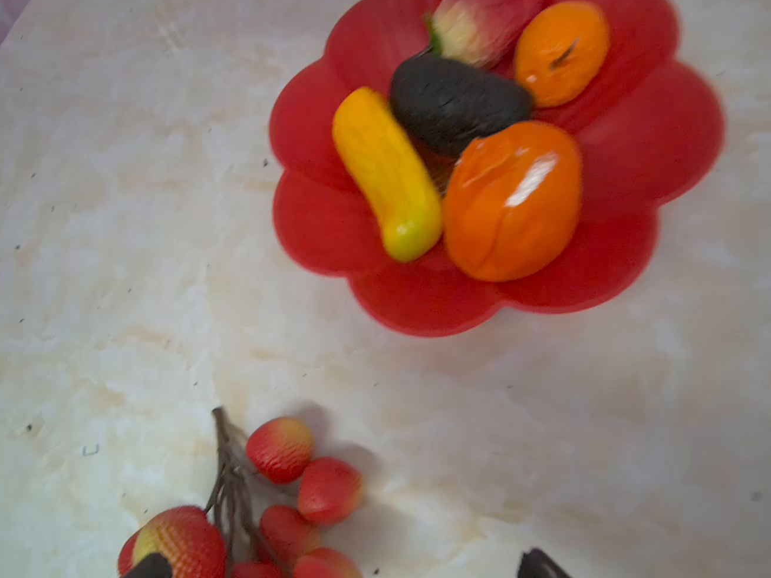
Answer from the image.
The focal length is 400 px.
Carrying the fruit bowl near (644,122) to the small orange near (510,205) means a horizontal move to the left in the frame.
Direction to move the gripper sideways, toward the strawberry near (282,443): left.
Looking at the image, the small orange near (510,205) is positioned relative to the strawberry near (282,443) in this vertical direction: up.
